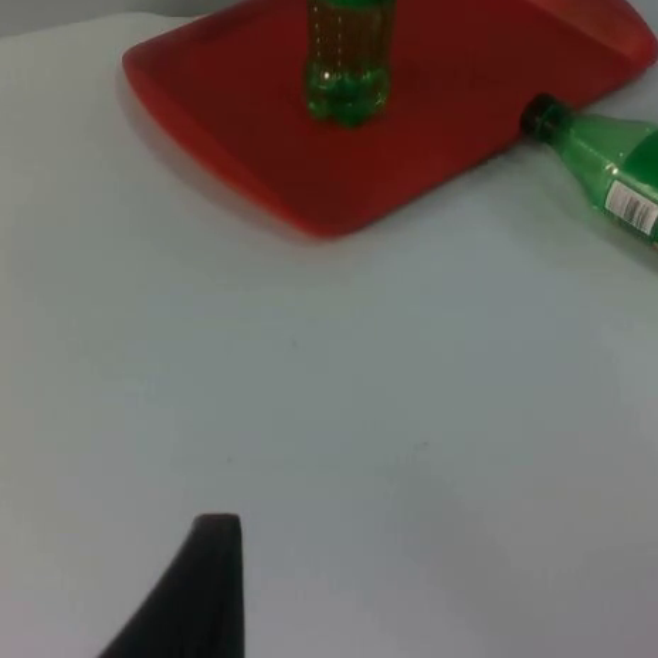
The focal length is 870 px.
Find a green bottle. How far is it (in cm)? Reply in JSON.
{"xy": [640, 175], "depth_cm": 52.8}
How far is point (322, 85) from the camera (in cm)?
61.8
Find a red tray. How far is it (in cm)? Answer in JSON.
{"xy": [480, 41], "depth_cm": 70.4}
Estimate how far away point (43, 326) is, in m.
0.518
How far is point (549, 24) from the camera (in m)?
0.719
